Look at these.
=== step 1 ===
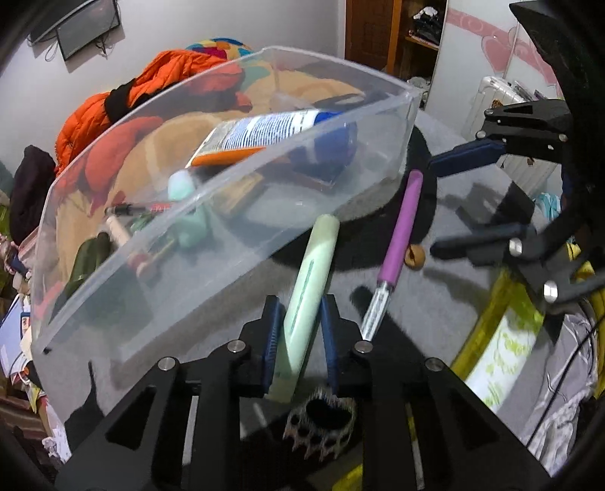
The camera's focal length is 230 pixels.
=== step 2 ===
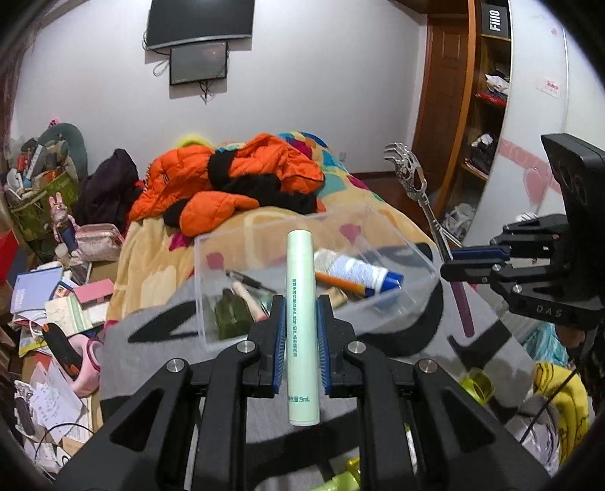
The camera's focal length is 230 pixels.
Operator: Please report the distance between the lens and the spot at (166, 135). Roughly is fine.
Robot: About 53 in.
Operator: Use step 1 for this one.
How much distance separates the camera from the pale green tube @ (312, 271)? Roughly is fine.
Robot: The pale green tube @ (312, 271) sits about 5 in away.
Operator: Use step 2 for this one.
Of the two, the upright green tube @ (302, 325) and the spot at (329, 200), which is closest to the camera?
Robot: That would be the upright green tube @ (302, 325).
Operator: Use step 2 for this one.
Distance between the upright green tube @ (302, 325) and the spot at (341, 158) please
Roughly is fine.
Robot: About 88 in.
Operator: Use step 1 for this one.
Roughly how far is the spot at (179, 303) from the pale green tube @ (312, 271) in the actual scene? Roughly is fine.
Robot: Straight line: 3 in.
